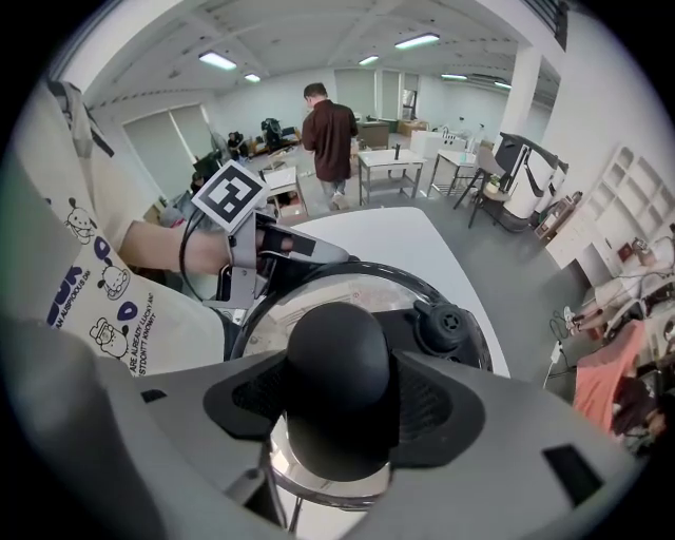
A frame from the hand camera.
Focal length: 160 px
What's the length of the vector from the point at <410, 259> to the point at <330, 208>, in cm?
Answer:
About 194.7 centimeters.
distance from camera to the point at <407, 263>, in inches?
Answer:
Approximately 17.4 inches.
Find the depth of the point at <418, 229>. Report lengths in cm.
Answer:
It's 50.9 centimeters away.
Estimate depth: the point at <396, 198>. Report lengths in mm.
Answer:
The camera is 1967 millimeters from the point at <396, 198>.
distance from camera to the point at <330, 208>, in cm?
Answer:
Maybe 215.0 centimeters.
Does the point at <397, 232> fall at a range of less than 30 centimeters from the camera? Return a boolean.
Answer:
false
